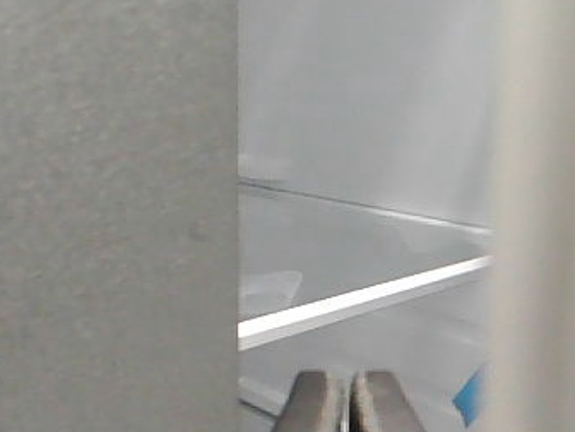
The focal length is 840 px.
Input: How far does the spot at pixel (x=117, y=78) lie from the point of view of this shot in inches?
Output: 5.5
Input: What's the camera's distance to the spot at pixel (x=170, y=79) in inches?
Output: 5.7
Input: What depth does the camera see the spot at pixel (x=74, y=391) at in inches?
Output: 5.7
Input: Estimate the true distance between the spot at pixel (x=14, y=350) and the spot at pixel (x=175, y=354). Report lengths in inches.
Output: 1.2
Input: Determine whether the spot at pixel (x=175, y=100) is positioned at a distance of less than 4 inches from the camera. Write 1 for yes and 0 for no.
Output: 0
